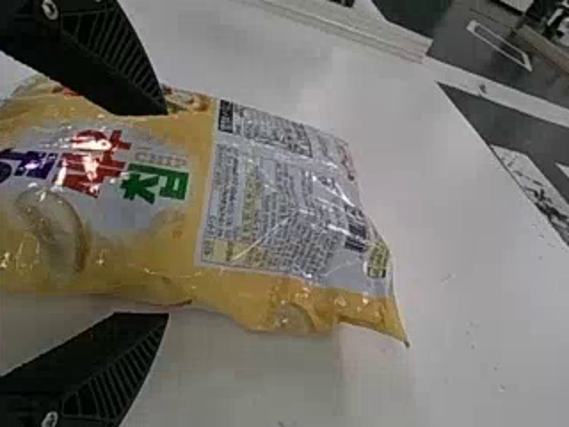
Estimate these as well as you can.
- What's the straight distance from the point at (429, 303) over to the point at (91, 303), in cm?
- 23 centimeters.
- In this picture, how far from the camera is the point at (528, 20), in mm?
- 8665 millimeters.
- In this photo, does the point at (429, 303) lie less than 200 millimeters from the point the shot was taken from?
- No.
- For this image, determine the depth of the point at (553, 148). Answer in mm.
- 3111 millimeters.
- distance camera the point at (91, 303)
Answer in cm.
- 21 centimeters.
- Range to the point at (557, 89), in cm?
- 485 centimeters.
